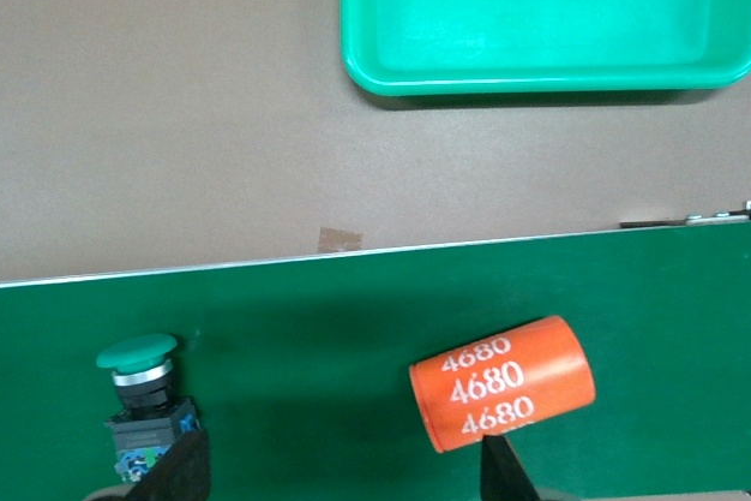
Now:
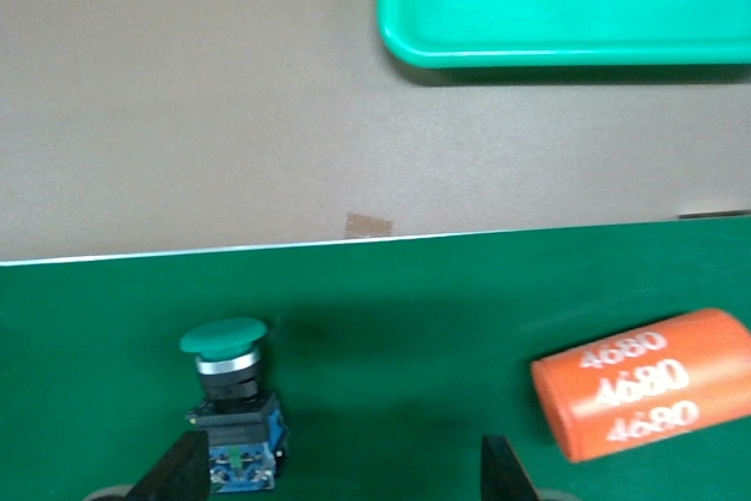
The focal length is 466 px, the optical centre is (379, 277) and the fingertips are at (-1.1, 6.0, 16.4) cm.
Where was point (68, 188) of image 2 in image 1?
[58, 209]
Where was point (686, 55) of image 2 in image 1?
[619, 83]
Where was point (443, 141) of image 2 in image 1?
[405, 160]
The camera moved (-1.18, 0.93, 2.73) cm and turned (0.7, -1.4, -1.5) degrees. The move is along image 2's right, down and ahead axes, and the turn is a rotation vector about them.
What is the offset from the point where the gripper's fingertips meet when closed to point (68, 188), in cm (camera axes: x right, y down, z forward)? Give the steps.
Match in image 1: (58, 209)
Lens distortion: small
Without the rotation = (58, 209) rotated by (-0.7, 1.4, 1.5) degrees = (77, 208)
Parallax in y = 208 - 188 = 20 px
Pixels from centre = 208 - 277 = -69 px
Depth = (focal length × move down - pixels from centre × move ahead) / parallax = (466 × 0.93 - (-69) × 2.73) / 20 = (433.38 - (-188.37)) / 20 = 621.75 / 20 = 31.1 cm
Right of the camera ≈ -21.0 cm
Down from the camera ≈ -6.0 cm
From the fingertips = (right, down, depth) - fingertips = (-21.0, -6.0, 31.1) - (-1.1, 6.0, 16.4) = (-19.9, -12.0, 14.7) cm
Between the fingers? no
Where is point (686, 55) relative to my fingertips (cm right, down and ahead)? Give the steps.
Match in image 1: (619, 83)
Lens distortion: small
Without the rotation = (619, 83) rotated by (-0.7, 1.4, 1.5) degrees = (637, 94)
Parallax in x = 637 - 686 = -49 px
Pixels from centre = 637 - 379 = 258 px
Depth = (focal length × move right - pixels from centre × move ahead) / parallax = (466 × (-1.18) - 258 × 2.73) / (-49) = (-549.88 - 704.34) / (-49) = -1254.22 / (-49) = 25.6 cm
Right of the camera ≈ 17.1 cm
Down from the camera ≈ -12.3 cm
From the fingertips = (right, down, depth) - fingertips = (17.1, -12.3, 25.6) - (-1.1, 6.0, 16.4) = (18.2, -18.3, 9.2) cm
Between the fingers? no
